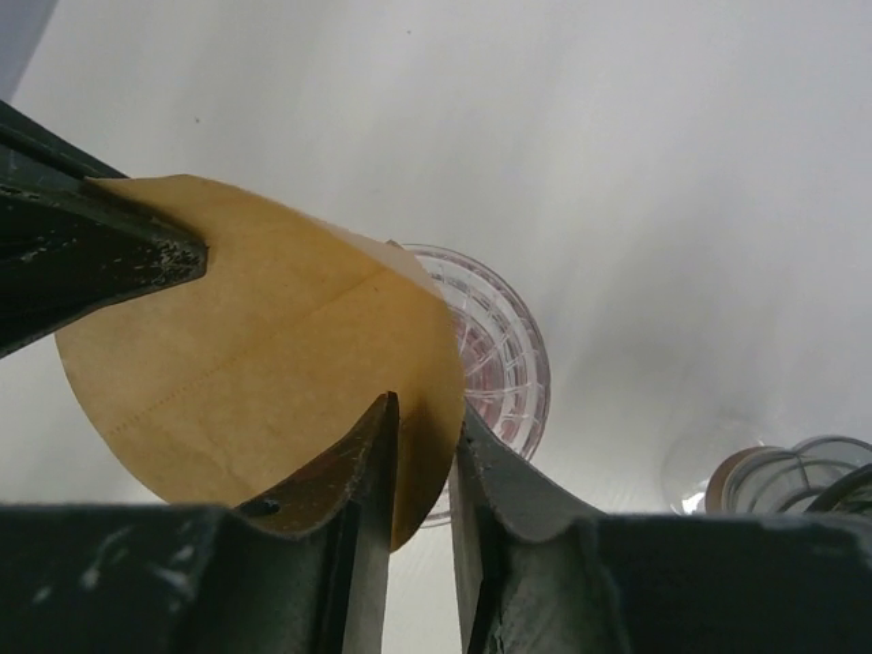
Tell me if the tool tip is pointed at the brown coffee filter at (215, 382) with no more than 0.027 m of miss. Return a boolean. False
